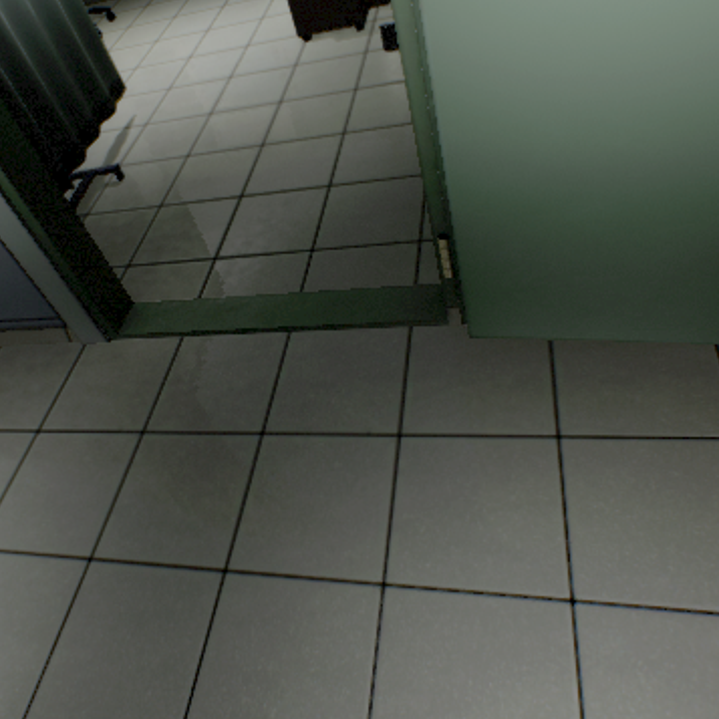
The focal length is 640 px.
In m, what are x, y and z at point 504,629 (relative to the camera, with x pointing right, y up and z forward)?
(0.37, -0.69, 1.78)

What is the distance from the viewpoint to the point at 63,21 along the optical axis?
355cm

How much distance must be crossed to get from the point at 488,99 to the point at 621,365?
3.40 feet

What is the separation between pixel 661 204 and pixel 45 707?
2.24m

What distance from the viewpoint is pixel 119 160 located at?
3995 mm

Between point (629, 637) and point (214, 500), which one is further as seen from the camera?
point (214, 500)

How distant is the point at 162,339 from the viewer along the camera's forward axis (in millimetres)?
2788

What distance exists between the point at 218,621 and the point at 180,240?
1.98 metres

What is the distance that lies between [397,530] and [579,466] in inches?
22.7

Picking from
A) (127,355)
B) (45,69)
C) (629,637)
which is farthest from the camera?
(45,69)

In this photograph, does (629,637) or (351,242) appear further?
(351,242)

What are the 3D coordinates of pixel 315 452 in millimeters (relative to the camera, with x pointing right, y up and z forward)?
(-162, -309, 2249)

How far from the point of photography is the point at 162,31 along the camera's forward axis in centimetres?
543

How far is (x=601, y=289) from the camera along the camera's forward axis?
208 centimetres

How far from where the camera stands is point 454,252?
2166mm

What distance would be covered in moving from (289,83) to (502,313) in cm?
272

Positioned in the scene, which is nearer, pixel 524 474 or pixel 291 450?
pixel 524 474

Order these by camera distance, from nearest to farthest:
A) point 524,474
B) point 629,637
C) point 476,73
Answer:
1. point 476,73
2. point 629,637
3. point 524,474

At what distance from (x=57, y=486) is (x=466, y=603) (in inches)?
60.4

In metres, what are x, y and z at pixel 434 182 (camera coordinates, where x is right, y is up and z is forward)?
(0.23, 0.56, 2.00)

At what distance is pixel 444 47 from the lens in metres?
1.56

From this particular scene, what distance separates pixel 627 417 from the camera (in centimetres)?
210

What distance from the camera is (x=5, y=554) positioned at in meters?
2.24
